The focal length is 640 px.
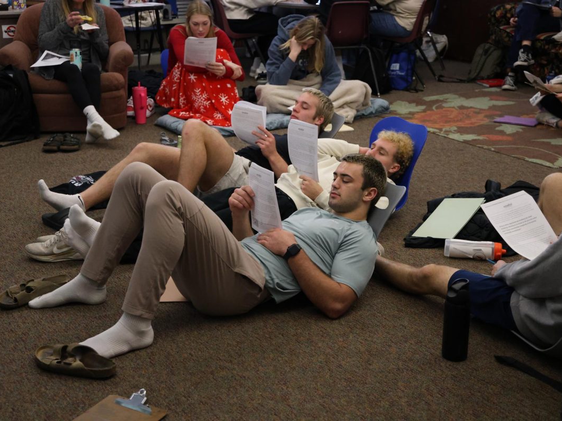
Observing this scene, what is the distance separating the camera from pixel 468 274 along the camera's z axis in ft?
7.45

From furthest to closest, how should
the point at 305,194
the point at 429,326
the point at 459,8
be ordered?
the point at 459,8, the point at 305,194, the point at 429,326

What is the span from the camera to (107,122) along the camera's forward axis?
480cm

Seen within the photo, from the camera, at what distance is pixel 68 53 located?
15.3 feet

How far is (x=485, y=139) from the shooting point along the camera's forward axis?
15.8ft

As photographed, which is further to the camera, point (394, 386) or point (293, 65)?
point (293, 65)

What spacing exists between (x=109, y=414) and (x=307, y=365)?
0.63 meters

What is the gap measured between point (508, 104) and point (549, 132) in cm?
106

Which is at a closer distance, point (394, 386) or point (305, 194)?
point (394, 386)

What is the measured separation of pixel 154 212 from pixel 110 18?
11.4ft

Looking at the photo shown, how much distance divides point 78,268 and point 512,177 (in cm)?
267

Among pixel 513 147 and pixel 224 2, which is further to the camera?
pixel 224 2

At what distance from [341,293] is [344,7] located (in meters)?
4.32

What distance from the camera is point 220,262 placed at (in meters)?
2.02

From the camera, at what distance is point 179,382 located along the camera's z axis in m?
1.91

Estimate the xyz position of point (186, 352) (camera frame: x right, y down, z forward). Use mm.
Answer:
(-304, 457, 2062)

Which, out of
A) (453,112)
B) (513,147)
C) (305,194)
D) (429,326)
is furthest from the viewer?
(453,112)

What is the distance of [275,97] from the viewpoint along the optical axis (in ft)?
16.5

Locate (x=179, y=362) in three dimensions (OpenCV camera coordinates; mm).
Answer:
(-318, 477, 2003)

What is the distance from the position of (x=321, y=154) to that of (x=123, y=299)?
4.11ft

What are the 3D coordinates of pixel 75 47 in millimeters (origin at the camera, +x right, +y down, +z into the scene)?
(-1511, -1199, 4695)

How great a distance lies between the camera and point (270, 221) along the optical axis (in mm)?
2240

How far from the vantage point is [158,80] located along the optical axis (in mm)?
5717
